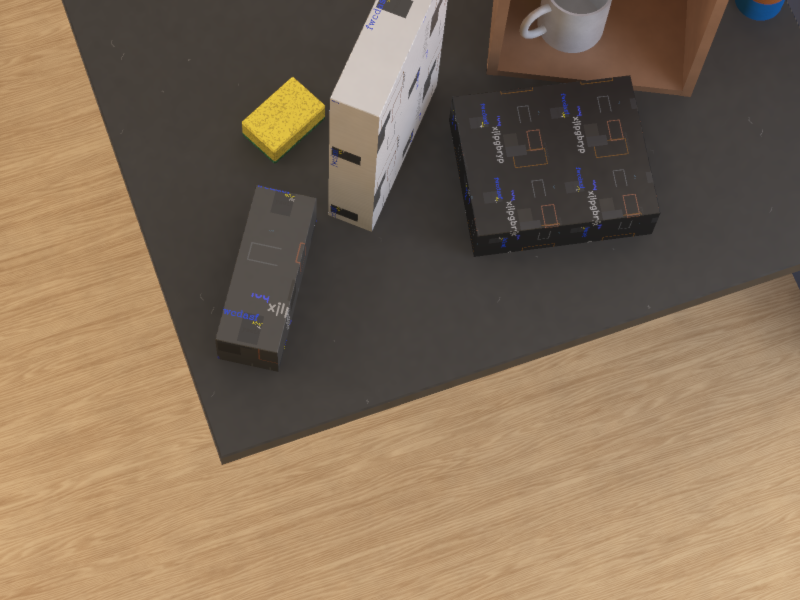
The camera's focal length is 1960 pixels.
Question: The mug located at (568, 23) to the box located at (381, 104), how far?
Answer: ~0.39 m

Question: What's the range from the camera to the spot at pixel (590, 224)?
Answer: ~2.25 m

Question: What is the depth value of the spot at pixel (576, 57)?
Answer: ~2.38 m

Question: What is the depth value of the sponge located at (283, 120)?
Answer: ~2.31 m

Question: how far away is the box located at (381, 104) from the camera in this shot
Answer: ~2.02 m

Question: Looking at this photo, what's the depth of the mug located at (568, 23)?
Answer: ~2.31 m

